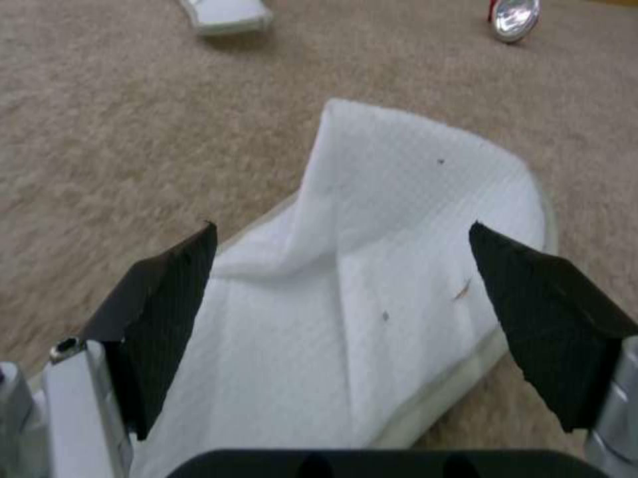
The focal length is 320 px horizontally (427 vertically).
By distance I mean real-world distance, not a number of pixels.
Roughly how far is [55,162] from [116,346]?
169 mm

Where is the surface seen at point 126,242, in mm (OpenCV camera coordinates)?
(-94, 1, 156)

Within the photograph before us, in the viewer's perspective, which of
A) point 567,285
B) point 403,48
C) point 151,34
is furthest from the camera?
point 403,48

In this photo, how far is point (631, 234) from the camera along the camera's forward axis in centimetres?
19.3

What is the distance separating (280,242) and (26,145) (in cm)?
16.9

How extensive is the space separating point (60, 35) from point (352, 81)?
0.271m

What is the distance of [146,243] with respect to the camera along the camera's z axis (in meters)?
0.158

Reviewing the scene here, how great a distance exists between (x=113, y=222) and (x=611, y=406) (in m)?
0.199

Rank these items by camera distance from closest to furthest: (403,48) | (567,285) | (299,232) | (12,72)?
1. (567,285)
2. (299,232)
3. (12,72)
4. (403,48)

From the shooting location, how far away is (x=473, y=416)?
0.128 metres

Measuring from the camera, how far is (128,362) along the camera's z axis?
0.071 m

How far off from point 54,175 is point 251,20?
0.202 meters

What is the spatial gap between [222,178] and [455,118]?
0.199 meters

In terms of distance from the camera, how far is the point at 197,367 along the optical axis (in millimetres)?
124

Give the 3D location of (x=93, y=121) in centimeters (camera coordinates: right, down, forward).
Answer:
(-15.3, -6.1, 21.5)

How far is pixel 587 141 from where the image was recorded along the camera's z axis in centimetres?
26.3

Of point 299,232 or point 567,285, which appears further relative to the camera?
point 299,232

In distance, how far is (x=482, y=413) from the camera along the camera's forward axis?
12.9cm

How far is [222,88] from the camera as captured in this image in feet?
0.874

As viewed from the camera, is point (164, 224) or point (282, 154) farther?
point (282, 154)

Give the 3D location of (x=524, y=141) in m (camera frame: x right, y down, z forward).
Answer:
(0.168, -0.061, 0.258)

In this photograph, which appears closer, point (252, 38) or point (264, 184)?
point (264, 184)

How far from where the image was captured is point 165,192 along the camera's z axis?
0.597 feet
